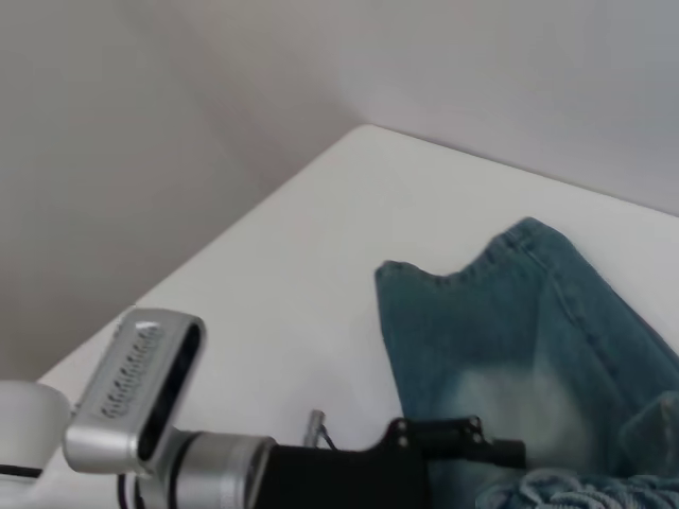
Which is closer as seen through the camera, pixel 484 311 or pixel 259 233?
pixel 484 311

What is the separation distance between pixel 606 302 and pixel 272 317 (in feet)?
1.09

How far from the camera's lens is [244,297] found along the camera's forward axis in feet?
2.38

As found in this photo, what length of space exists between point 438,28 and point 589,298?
268mm

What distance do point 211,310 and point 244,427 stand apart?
0.656 ft

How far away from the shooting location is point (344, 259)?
687 mm

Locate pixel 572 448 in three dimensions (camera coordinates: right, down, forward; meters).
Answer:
(0.144, 0.123, 0.413)

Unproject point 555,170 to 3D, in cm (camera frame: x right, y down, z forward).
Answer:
(19.3, -8.0, 59.9)

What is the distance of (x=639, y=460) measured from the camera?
37.7 cm

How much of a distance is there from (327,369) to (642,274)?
0.27 m

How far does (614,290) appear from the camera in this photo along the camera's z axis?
1.602 feet

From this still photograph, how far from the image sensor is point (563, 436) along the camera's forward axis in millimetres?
421

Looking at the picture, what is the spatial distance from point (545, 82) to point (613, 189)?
11.2 cm

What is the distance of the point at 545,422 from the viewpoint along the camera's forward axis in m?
0.43

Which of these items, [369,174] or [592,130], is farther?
[369,174]

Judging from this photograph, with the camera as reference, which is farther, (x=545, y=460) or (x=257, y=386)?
(x=257, y=386)

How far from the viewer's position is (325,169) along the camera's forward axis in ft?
2.81

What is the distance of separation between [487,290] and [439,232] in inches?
4.34

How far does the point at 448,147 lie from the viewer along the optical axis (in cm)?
74.5

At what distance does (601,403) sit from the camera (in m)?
0.42

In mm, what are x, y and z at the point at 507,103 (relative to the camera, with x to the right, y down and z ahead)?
(144, -137, 577)
